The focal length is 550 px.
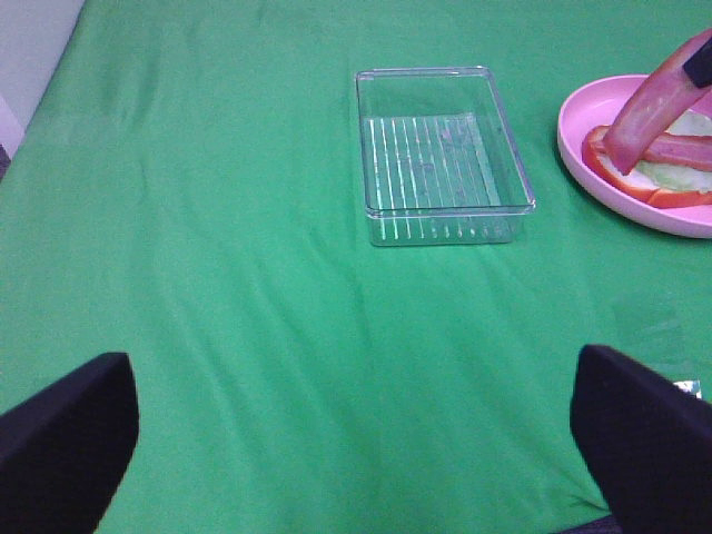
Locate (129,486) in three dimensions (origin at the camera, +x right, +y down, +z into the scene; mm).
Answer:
(-137, 149, 339)

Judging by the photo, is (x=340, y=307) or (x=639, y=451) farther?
(x=340, y=307)

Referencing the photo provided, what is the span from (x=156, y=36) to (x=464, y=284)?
487 mm

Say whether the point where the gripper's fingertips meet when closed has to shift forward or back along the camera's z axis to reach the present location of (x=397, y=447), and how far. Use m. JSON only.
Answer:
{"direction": "forward", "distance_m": 0.235}

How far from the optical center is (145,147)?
0.537m

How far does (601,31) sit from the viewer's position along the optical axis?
26.83 inches

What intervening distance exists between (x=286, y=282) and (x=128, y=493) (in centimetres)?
17.8

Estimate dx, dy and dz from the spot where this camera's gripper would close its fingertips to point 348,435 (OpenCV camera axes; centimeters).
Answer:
(-0.3, 9.4, 23.9)

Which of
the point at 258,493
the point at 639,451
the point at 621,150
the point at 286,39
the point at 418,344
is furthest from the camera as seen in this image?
the point at 286,39

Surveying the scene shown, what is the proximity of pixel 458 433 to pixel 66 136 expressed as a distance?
45.9 centimetres

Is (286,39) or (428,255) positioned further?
(286,39)

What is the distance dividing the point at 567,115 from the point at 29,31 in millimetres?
550

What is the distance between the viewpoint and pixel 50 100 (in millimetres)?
582

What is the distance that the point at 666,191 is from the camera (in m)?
0.470

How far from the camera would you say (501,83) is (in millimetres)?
610

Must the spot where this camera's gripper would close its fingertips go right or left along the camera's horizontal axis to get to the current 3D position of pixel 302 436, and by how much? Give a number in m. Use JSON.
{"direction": "left", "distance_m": 0.034}

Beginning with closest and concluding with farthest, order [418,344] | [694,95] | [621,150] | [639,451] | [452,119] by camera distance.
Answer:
[639,451]
[418,344]
[694,95]
[621,150]
[452,119]

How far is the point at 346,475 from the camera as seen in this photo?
34.4 centimetres

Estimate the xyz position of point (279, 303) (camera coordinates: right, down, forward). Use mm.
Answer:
(-57, 47, 424)

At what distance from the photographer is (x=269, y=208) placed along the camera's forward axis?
488 millimetres

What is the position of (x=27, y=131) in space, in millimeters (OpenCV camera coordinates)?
(-323, -110, 549)

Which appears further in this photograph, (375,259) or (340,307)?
(375,259)

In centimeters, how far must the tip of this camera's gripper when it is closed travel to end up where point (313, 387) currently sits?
27.0

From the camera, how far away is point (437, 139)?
549 millimetres

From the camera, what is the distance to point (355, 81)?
538 mm

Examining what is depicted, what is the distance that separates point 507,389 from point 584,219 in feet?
0.608

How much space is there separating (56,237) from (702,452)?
1.600ft
